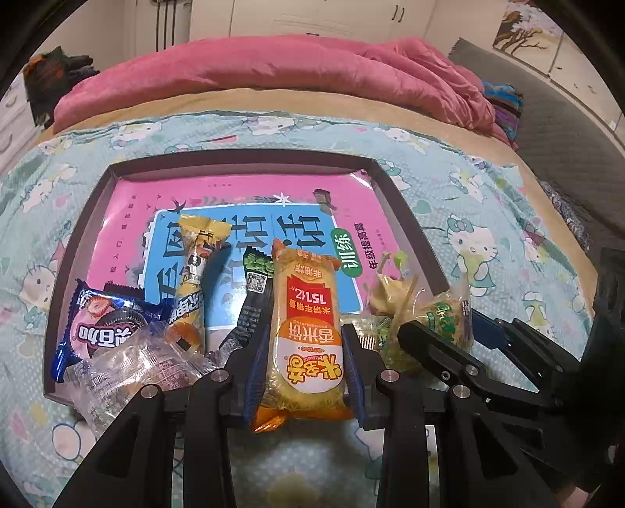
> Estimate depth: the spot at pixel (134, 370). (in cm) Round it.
Roughly 7 centimeters.
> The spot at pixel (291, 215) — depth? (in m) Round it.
Roughly 0.22 meters.
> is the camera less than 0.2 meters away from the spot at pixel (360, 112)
Nope.
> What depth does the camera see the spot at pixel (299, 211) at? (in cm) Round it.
Roughly 22 centimeters.
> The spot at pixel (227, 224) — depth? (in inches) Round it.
Roughly 7 inches.
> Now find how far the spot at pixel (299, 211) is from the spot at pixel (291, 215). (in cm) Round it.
Roughly 1 centimeter.
